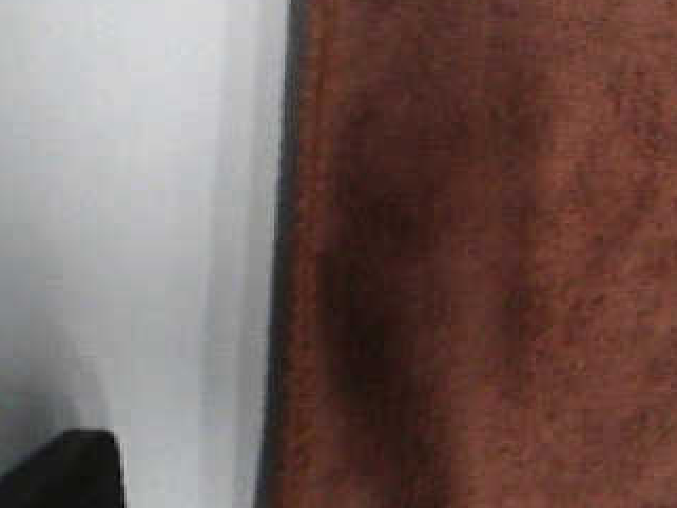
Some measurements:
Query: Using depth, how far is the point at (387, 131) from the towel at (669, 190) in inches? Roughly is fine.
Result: Approximately 3 inches
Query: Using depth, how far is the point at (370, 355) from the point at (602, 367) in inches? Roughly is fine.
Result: Approximately 2 inches
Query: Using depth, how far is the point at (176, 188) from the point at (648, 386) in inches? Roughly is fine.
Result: Approximately 4 inches
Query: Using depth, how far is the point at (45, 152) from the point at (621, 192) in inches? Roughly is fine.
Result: Approximately 4 inches
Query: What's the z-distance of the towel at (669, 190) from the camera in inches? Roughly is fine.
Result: Approximately 7 inches
